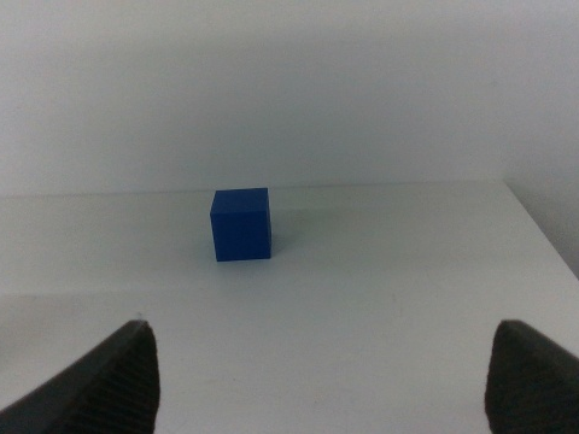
The distance from the camera to the blue cube @ (240, 224) is 0.49 metres.
In this image, the depth of the surface at (263, 375) is roughly 0.38 metres.
Out of the surface at (103, 252) and the surface at (16, 341), the one further from the camera is the surface at (103, 252).
As far as I can tell, the surface at (1, 185) is 0.68 metres from the camera.
The distance between the lens and the surface at (550, 402) is 0.09 metres.
From the camera's viewpoint, the farther of the surface at (358, 107) and the surface at (506, 300) is the surface at (358, 107).
The direct distance between the blue cube @ (240, 224) and the surface at (263, 375) works out to 0.15 metres.
The distance separating the surface at (103, 252) and the surface at (1, 185) is roughly 0.24 metres.
